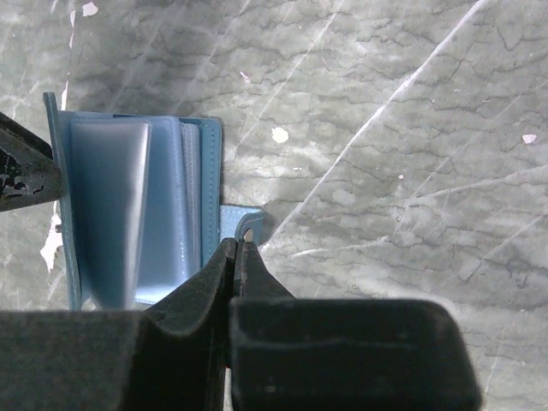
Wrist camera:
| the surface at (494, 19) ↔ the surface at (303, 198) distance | 10.0 cm. |
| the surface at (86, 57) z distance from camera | 18.1 cm. |
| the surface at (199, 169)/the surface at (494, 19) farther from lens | The surface at (199, 169). |
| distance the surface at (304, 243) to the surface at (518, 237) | 8.9 cm. |
